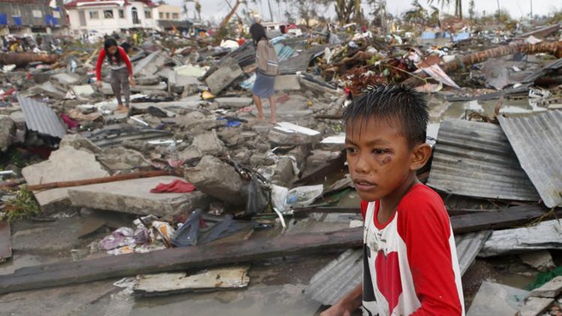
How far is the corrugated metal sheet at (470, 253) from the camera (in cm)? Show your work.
Endpoints: (490, 230), (461, 276)
Actual size: about 39.7 cm
Size in pixels = sqrt((490 - 461)^2 + (276 - 230)^2) = 54 px
Focal length: about 420 px
Depth = focal length * actual size / size in pixels = 420 * 39.7 / 54 = 308.8 cm
